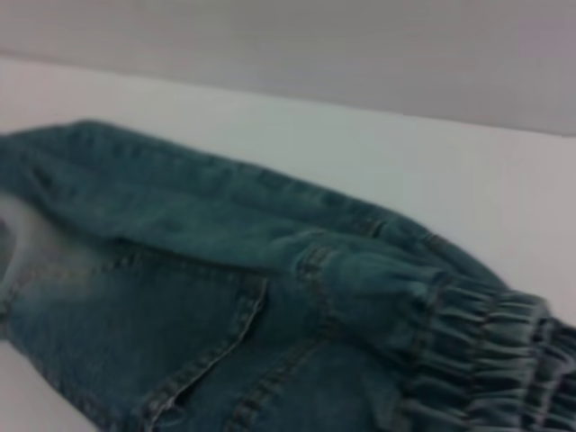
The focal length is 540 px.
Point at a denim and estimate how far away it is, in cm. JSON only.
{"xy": [220, 294], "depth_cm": 29.2}
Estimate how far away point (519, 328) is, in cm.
22.4
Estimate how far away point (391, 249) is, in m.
0.282
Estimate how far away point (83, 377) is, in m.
0.277
